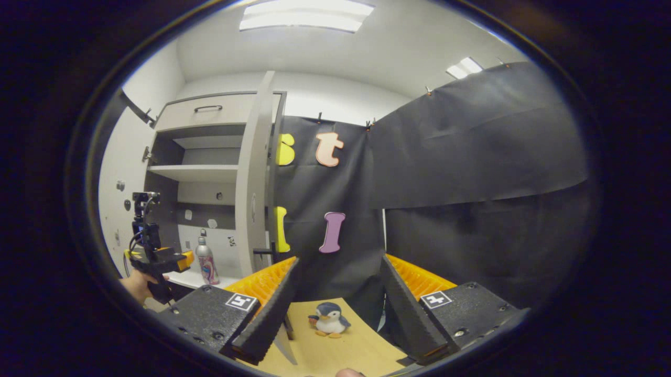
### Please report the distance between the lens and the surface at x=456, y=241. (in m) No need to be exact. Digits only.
0.56

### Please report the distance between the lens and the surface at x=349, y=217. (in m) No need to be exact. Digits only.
1.06

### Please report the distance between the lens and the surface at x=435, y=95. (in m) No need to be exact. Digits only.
0.62

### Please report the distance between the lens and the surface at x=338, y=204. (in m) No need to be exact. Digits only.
1.03

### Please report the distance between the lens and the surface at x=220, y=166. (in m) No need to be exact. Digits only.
0.38

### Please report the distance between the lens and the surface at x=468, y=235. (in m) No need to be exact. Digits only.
0.52

